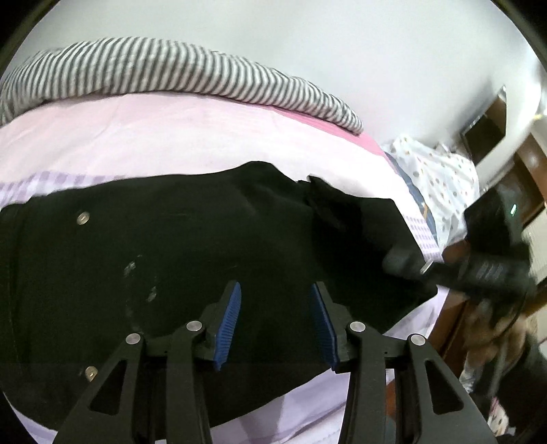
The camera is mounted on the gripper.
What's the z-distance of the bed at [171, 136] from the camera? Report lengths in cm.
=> Estimated at 23.1cm.
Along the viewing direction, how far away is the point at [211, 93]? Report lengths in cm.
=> I'd estimate 31.4cm.
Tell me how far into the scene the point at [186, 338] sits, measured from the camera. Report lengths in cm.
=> Its depth is about 6.6cm.
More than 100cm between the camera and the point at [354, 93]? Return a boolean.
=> false
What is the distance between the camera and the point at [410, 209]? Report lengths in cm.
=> 47.8cm, roughly.
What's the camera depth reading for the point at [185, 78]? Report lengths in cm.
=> 25.9cm from the camera.
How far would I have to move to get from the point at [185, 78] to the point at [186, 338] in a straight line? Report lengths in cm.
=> Estimated: 37.0cm.
